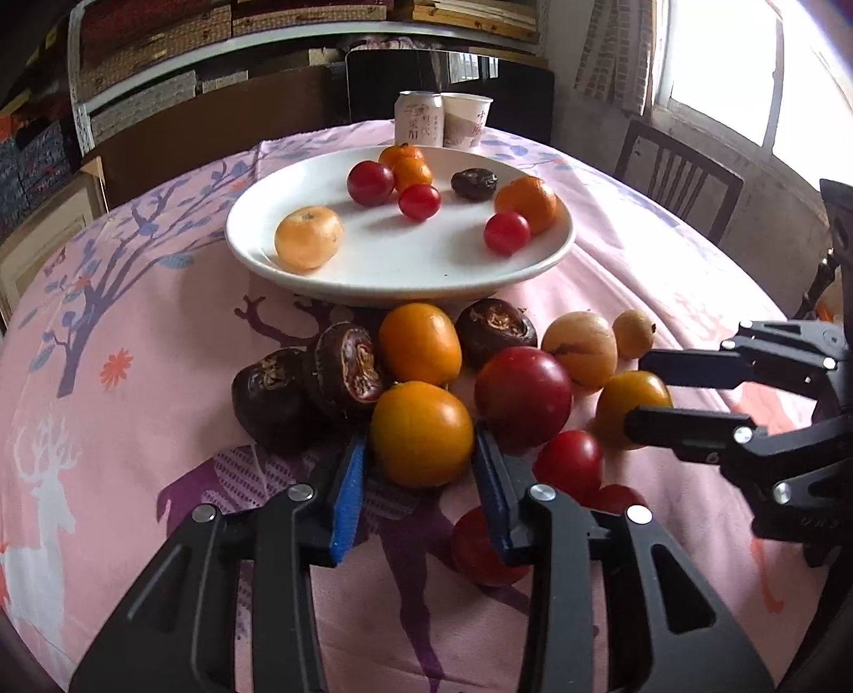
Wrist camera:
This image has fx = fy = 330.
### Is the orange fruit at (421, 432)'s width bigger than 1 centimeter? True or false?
true

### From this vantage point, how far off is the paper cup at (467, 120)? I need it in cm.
35.3 centimeters

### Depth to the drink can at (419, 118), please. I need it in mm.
331 millimeters

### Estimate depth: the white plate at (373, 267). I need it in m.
0.197 meters

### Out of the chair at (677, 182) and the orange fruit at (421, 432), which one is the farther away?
the chair

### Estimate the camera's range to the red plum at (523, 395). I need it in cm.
11.1 centimeters

